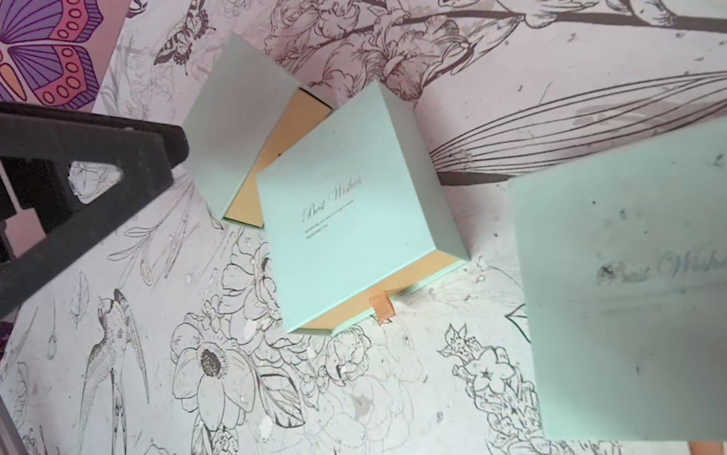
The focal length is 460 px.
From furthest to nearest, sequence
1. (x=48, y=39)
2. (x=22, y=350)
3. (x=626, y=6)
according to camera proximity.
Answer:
(x=48, y=39) → (x=22, y=350) → (x=626, y=6)

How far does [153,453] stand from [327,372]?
0.170m

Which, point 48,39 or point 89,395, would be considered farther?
point 48,39

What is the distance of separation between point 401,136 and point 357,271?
6.4cm

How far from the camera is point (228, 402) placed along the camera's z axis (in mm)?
303

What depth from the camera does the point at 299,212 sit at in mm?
246

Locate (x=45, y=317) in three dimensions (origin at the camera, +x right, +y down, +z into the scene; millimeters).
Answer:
(-325, 86, 489)

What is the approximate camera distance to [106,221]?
5.60 inches

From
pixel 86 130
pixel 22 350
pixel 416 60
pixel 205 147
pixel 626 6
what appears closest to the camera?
pixel 86 130

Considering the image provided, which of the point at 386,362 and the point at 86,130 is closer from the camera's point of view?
the point at 86,130

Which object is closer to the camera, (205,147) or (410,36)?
(410,36)

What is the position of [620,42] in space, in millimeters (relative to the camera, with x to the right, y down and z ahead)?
(115, -77, 198)

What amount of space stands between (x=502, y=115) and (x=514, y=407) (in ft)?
0.421

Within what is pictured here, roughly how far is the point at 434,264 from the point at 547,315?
0.202ft

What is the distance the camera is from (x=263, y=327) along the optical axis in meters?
0.297

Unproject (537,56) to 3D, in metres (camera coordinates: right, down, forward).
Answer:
(0.086, -0.079, 0.221)

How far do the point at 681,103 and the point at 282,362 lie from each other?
0.785 feet

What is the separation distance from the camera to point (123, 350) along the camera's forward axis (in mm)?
390

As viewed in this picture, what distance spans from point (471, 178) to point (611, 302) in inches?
3.80

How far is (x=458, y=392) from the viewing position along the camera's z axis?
0.696 ft

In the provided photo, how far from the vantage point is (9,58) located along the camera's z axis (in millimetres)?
532

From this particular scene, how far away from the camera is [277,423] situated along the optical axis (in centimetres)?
27.5

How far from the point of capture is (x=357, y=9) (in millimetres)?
303
